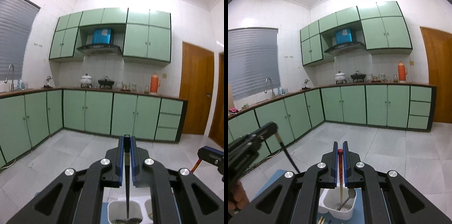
Taking depth into account, the white tiled floor at x=81, y=150 and the spot at pixel x=101, y=157 are 0.31 m apart.
As for the spot at pixel x=82, y=172 and the white utensil holder at x=113, y=210, the farther away is the white utensil holder at x=113, y=210.
The camera depth at the spot at pixel x=54, y=149 is 1.37 m.
Taking depth into account, the white utensil holder at x=113, y=210 and the spot at pixel x=176, y=98 are 1.73 m apart.
From the camera's viewpoint, the farther of the spot at pixel x=101, y=157 and the spot at pixel x=176, y=98 is the spot at pixel x=176, y=98.
The white tiled floor at x=81, y=150 is at a depth of 1.46 m.
Straight-line distance, the spot at pixel x=54, y=149 to the spot at pixel x=114, y=116: 1.03 m.
Between the spot at pixel x=168, y=54 and the spot at pixel x=81, y=59, the one that comes first in depth is the spot at pixel x=168, y=54.
